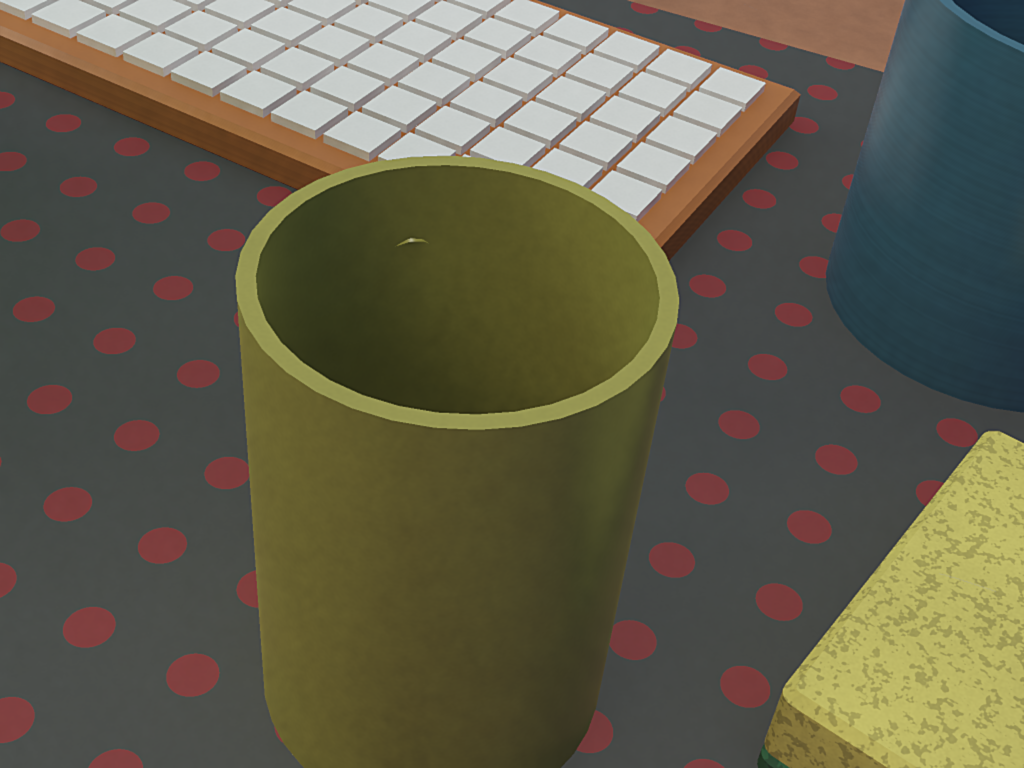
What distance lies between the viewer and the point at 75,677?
0.267 meters

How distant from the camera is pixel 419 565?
0.203 metres

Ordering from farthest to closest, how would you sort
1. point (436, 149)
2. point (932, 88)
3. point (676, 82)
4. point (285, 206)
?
point (676, 82) > point (436, 149) > point (932, 88) > point (285, 206)

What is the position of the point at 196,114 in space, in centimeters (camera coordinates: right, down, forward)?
(-9.3, -8.0, 40.0)

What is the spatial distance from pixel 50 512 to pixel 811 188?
0.809 feet

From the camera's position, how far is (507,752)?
9.52 inches

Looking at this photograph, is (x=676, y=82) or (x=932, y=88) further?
(x=676, y=82)

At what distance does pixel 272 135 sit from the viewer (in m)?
0.393

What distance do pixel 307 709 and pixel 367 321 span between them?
2.79 inches

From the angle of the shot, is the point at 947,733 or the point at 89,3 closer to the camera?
the point at 947,733

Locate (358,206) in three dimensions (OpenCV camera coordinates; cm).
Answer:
(-2.6, -3.0, 23.1)

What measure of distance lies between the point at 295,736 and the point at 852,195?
0.209 metres

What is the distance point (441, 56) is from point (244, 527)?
0.191 meters

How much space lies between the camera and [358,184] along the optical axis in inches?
8.99

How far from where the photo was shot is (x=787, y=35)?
2414 mm

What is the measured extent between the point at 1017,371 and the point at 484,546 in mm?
194

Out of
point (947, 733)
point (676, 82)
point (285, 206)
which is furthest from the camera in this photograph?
point (676, 82)

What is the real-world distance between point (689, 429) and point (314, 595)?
0.141m

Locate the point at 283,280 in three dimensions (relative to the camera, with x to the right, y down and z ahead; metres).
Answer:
(-0.038, -0.017, 0.224)

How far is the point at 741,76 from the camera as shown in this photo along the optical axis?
435mm

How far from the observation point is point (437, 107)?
1.351ft

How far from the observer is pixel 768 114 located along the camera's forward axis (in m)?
0.425
